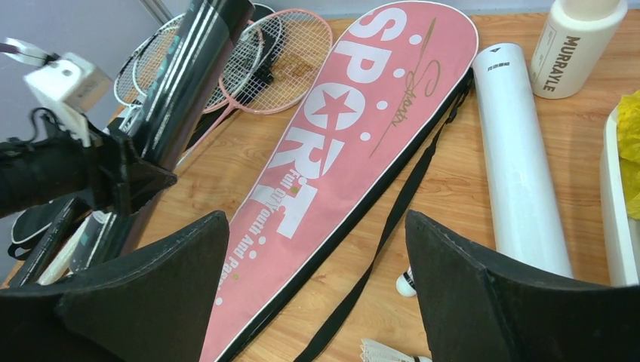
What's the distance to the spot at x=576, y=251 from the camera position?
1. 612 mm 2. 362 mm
2
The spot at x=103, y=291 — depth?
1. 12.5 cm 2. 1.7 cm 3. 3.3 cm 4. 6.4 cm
4
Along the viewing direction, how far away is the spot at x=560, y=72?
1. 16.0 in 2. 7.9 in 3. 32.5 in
1
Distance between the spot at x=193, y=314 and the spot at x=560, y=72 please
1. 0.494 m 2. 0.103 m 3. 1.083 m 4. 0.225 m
1
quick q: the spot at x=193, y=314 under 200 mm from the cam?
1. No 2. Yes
2
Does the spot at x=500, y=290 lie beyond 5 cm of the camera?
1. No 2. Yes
2
